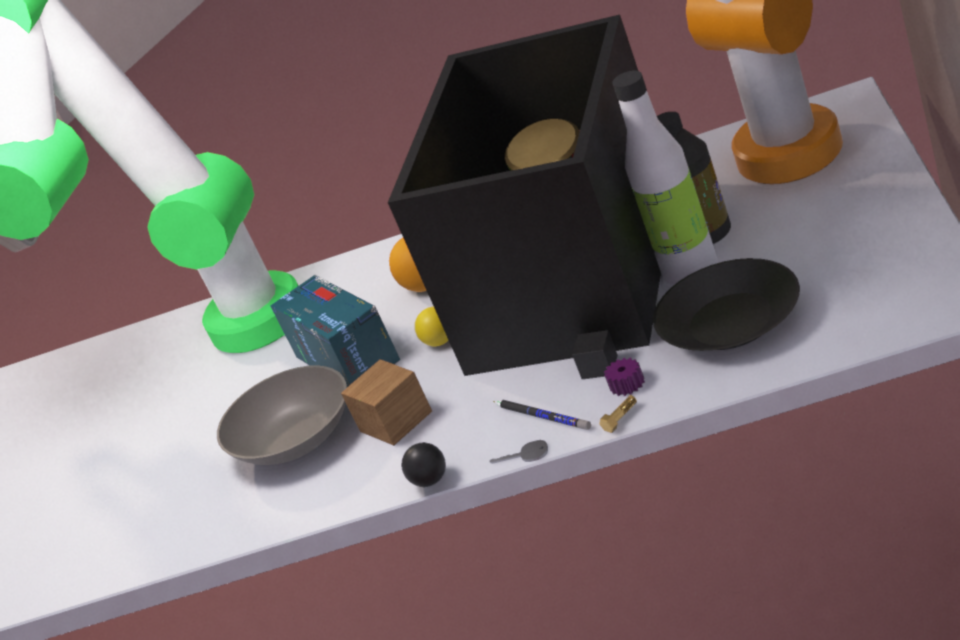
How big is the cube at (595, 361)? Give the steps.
Actual span ≈ 4.3 cm
Endpoints: (591, 333), (598, 377)
Apparent span = √((598 - 591)² + (377 - 333)²) = 45 px
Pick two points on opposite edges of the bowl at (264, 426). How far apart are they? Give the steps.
Actual span ≈ 14.2 cm
Endpoints: (221, 448), (345, 386)
Apparent span = √((345 - 221)² + (448 - 386)²) = 139 px
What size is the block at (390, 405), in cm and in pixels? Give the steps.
Actual span ≈ 7.4 cm
Endpoints: (363, 374), (411, 429)
Apparent span = √((411 - 363)² + (429 - 374)²) = 73 px
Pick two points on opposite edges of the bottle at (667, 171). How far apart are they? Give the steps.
Actual span ≈ 5.9 cm
Endpoints: (631, 184), (687, 165)
Apparent span = √((687 - 631)² + (184 - 165)²) = 59 px
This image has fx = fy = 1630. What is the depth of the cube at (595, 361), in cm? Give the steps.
Distance from the camera = focal length × actual span / apparent span = 1630 × 4.3 / 45 = 155.8 cm
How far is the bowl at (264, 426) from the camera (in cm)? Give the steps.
Distance from the camera = focal length × actual span / apparent span = 1630 × 14.2 / 139 = 166.5 cm
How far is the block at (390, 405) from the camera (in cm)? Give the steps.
Distance from the camera = focal length × actual span / apparent span = 1630 × 7.4 / 73 = 165.2 cm
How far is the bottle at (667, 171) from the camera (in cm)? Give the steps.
Distance from the camera = focal length × actual span / apparent span = 1630 × 5.9 / 59 = 163.0 cm
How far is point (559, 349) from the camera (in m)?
1.65
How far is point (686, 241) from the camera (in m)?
1.66
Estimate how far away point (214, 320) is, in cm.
189.9
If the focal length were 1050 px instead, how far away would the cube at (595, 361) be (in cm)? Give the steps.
Distance from the camera = focal length × actual span / apparent span = 1050 × 4.3 / 45 = 100.3 cm
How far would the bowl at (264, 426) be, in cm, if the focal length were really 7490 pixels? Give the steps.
Distance from the camera = focal length × actual span / apparent span = 7490 × 14.2 / 139 = 765.2 cm
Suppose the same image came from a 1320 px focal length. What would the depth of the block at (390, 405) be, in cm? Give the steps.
Distance from the camera = focal length × actual span / apparent span = 1320 × 7.4 / 73 = 133.8 cm
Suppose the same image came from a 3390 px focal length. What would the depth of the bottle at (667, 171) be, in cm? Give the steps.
Distance from the camera = focal length × actual span / apparent span = 3390 × 5.9 / 59 = 339.0 cm
